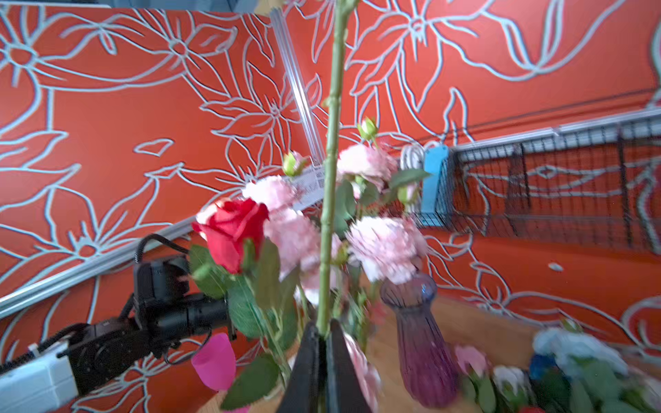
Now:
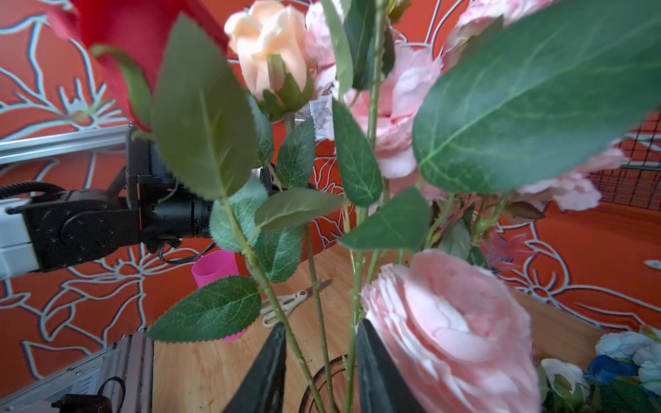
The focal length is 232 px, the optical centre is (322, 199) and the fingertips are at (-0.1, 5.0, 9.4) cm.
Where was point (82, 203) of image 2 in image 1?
[107, 335]
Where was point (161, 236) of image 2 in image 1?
[165, 343]
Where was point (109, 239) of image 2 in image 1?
[127, 357]
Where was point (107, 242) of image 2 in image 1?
[125, 360]
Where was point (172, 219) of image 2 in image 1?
[173, 327]
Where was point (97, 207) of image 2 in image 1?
[118, 335]
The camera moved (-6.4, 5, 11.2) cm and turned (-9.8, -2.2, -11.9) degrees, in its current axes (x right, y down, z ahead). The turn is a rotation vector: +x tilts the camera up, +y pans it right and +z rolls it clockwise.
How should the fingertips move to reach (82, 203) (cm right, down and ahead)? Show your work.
Match in image 1: (107, 335)
Lens distortion: small, but non-square pixels can throw off triangulation
Depth by eye ≈ 21.6 cm
Right of the camera ≈ -22.5 cm
Down from the camera ≈ 0.3 cm
Offset = (right, down, depth) − fingertips = (-22.5, 0.3, 21.6) − (-0.1, 5.0, 9.4) = (-22.4, -4.7, 12.2) cm
Would closing now pinch that exact spot? no
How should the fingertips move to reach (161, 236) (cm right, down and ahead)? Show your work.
Match in image 1: (165, 343)
Lens distortion: small, but non-square pixels can throw off triangulation
Depth by eye ≈ 27.4 cm
Right of the camera ≈ -19.1 cm
Down from the camera ≈ 4.2 cm
Offset = (right, down, depth) − fingertips = (-19.1, 4.2, 27.4) − (-0.1, 5.0, 9.4) = (-19.0, -0.8, 18.0) cm
Would closing now pinch that exact spot? no
